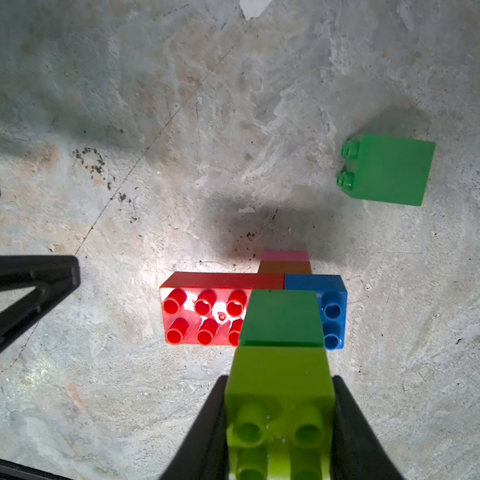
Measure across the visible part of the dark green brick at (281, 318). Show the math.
Actual size ≈ 3.0 cm
Edge pixels: (244, 318), (320, 319)
Apparent size = sqrt((320 - 244)^2 + (319 - 318)^2) = 76 px
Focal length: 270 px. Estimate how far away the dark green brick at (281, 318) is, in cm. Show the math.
Distance from the camera = focal length * actual size / apparent size = 270 * 3.0 / 76 = 10.7 cm
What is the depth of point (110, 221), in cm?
19.1
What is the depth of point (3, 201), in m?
0.190
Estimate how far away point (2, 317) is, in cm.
10.0
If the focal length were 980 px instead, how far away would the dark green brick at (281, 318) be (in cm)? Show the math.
Distance from the camera = focal length * actual size / apparent size = 980 * 3.0 / 76 = 38.7 cm
